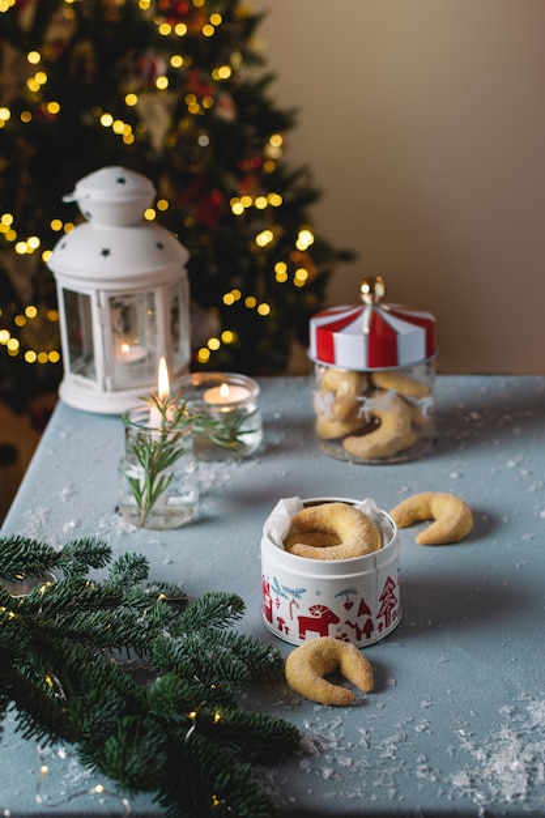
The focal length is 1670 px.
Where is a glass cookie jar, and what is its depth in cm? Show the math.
Location: (374, 379)
Endpoints: (370, 278), (377, 463)
Size in pixels = √((377 − 370)² + (463 − 278)²) = 185 px
Physical size ≈ 14.5 cm
Distance from the camera = focal length × physical size / size in pixels = 1670 × 14.5 / 185 = 130.9 cm
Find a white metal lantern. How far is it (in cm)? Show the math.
Location: (119, 295)
Endpoints: (119, 167), (119, 410)
Size in pixels = 410 − 167 = 243 px
Physical size ≈ 20.4 cm
Distance from the camera = focal length × physical size / size in pixels = 1670 × 20.4 / 243 = 140.2 cm
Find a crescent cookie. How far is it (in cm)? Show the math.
Location: (337, 525)
Endpoints: (290, 531), (379, 533)
Size in pixels = √((379 − 290)² + (533 − 531)²) = 89 px
Physical size ≈ 5.7 cm
Distance from the camera = focal length × physical size / size in pixels = 1670 × 5.7 / 89 = 107.0 cm
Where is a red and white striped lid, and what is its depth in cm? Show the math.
Location: (371, 333)
Endpoints: (310, 336), (434, 331)
Size in pixels = √((434 − 310)² + (336 − 331)²) = 124 px
Physical size ≈ 9.8 cm
Distance from the camera = focal length × physical size / size in pixels = 1670 × 9.8 / 124 = 132.0 cm
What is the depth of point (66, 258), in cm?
140.0
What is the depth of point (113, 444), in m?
1.37
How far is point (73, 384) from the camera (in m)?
1.45
